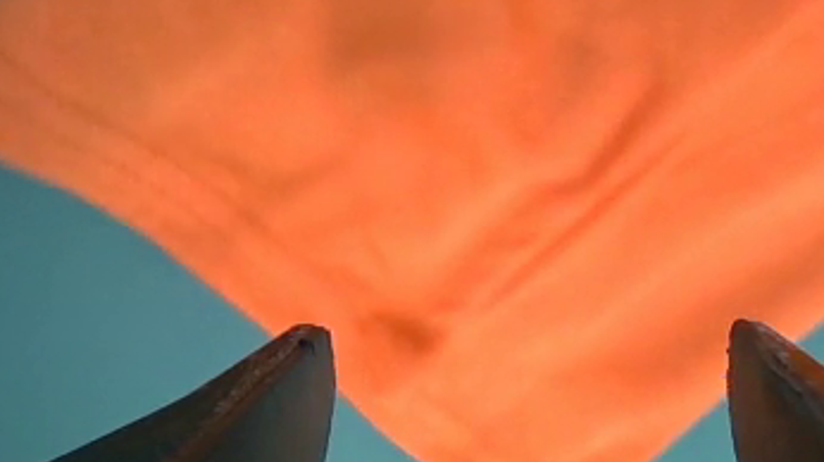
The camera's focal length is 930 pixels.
**How far forward, along the gripper's axis, is the orange fabric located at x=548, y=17 from the tips of the jaws?**
8.4 cm

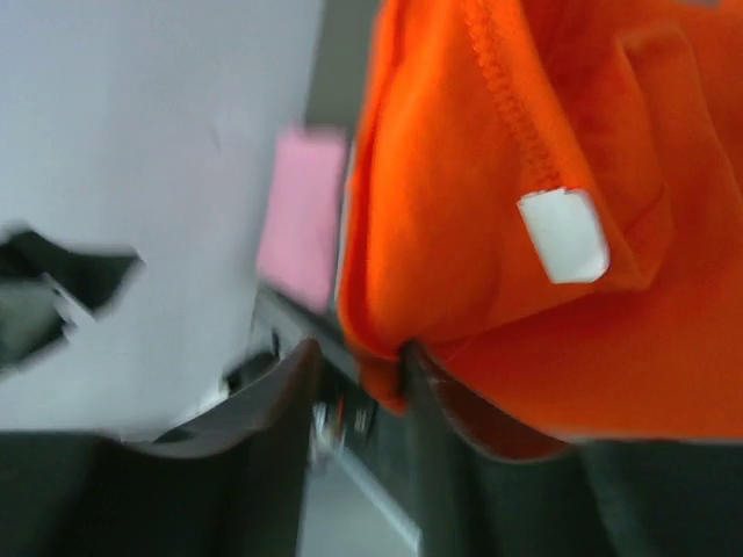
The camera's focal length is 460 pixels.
**How far forward, along the gripper's axis, is the orange fabric located at x=502, y=101 from the tips of the jaws?**
5.7 cm

